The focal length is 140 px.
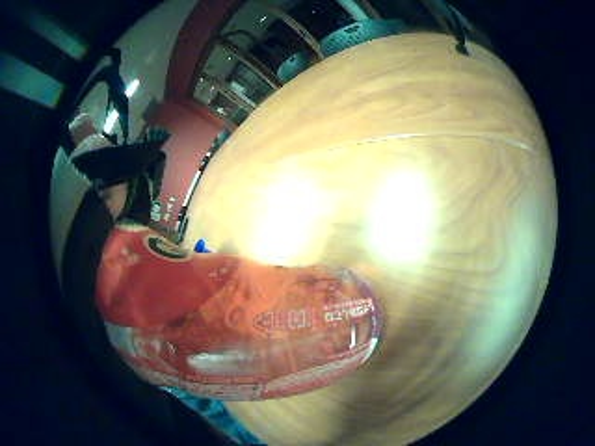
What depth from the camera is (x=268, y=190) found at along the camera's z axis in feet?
0.675
